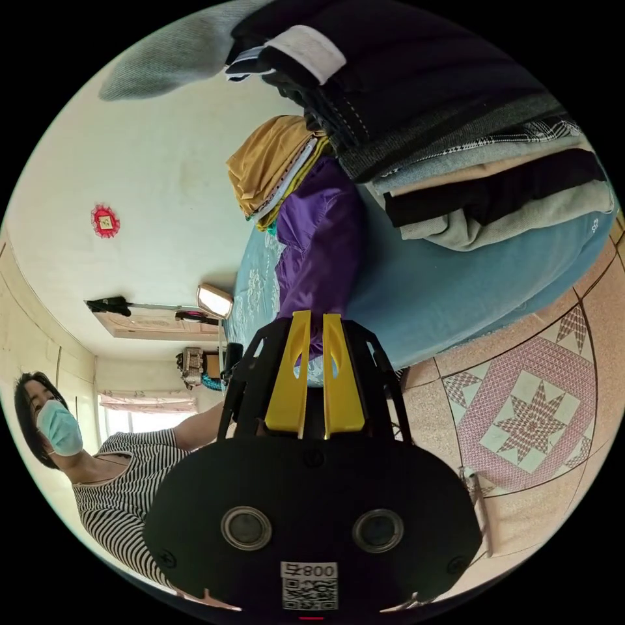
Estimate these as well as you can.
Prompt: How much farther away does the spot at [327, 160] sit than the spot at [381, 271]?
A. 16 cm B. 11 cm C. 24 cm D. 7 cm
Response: D. 7 cm

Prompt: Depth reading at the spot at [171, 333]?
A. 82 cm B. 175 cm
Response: B. 175 cm

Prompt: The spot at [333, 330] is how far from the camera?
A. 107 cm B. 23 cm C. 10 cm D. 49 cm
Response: C. 10 cm

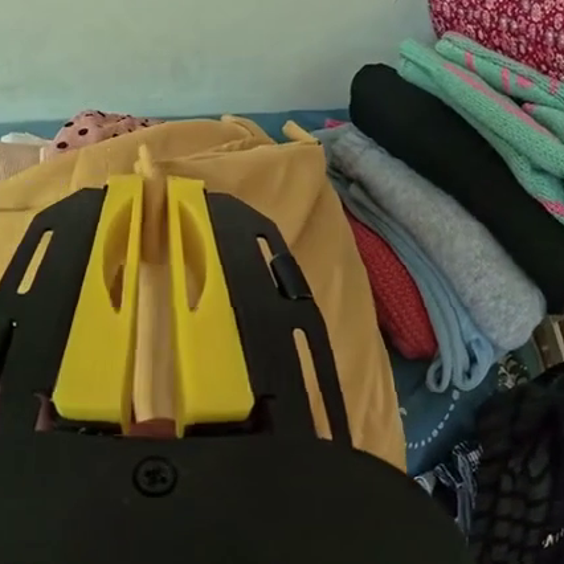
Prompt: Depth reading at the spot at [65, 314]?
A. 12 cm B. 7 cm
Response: B. 7 cm

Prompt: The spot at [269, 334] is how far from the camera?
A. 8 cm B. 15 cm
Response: A. 8 cm

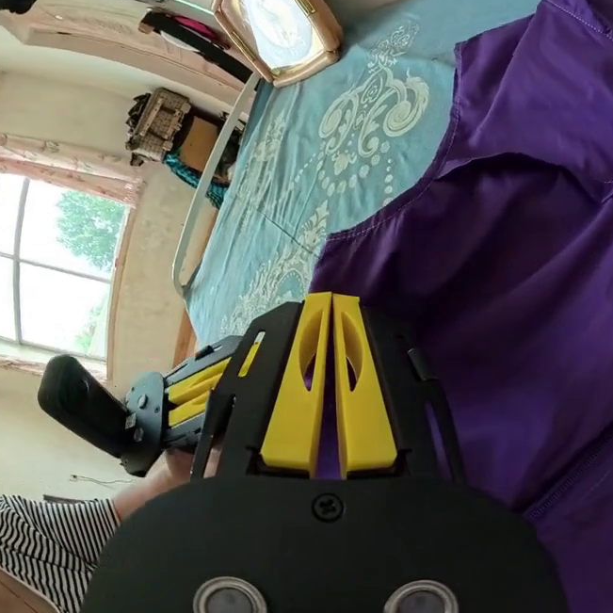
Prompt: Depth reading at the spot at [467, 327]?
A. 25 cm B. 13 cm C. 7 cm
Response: B. 13 cm

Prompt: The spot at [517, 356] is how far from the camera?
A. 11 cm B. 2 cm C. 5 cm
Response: A. 11 cm

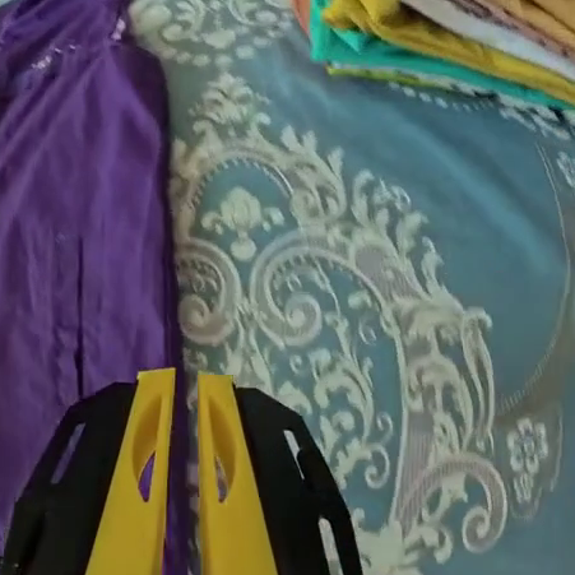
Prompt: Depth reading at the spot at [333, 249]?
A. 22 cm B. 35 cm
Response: A. 22 cm

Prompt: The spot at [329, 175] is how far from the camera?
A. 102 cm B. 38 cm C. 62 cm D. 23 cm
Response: D. 23 cm

